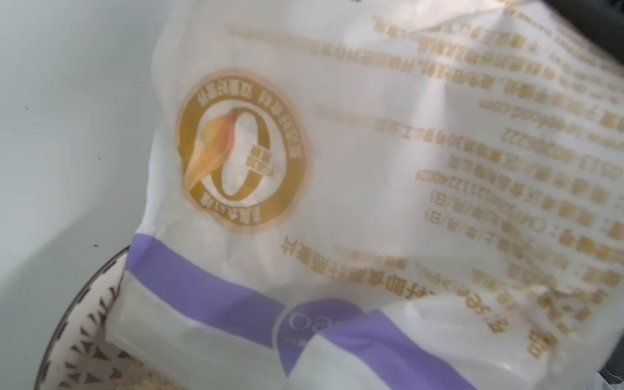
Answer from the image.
Question: Could you estimate how far the small round white lattice-patterned bowl is from the camera in centimetres?
Answer: Around 11.9 cm

